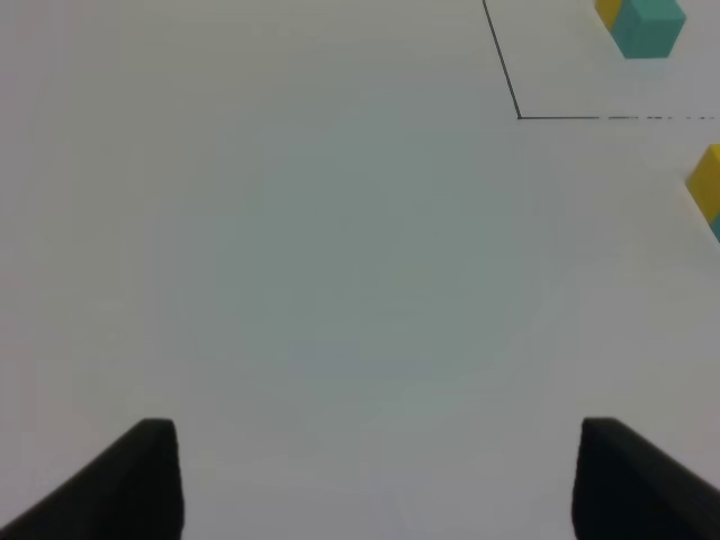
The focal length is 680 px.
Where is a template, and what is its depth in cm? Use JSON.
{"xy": [644, 25], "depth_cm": 49.6}
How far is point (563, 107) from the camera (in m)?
0.476
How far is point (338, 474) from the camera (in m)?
0.304
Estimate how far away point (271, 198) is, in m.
0.406
